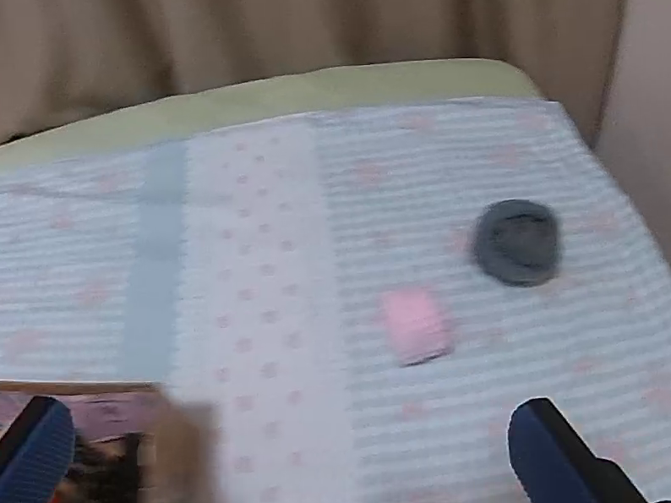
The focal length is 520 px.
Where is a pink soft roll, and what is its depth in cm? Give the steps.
Pixel: (415, 327)
Edges: (405, 288), (426, 361)
Apparent size = sqrt((426 - 405)^2 + (361 - 288)^2) = 76 px
Real size: about 7.0 cm
Distance from the camera = focal length * real size / apparent size = 520 * 7.0 / 76 = 47.9 cm
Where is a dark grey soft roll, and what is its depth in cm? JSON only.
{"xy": [518, 242], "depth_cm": 46.4}
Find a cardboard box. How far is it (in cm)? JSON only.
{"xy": [184, 491], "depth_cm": 41.0}
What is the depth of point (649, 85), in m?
0.624
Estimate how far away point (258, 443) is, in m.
0.455
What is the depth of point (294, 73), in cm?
85.5
